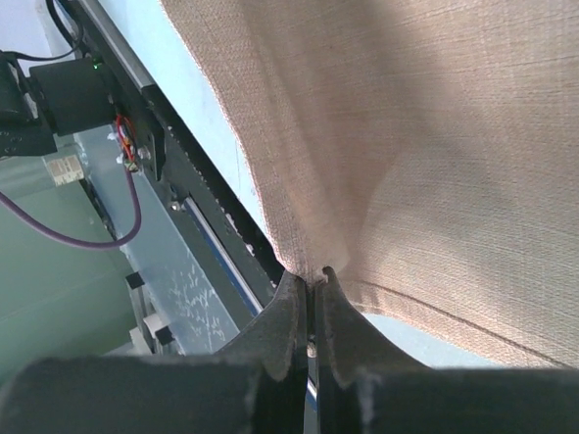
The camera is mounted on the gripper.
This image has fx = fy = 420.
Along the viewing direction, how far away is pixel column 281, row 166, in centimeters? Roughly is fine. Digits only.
13

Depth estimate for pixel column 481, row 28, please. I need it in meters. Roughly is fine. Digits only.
0.10

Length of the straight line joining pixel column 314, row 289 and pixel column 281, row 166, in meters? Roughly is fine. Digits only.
0.04

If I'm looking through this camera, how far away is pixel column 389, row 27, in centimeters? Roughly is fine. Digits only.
12

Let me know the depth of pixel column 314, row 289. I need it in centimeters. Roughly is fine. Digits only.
12

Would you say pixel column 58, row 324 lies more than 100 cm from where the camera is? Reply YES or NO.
YES

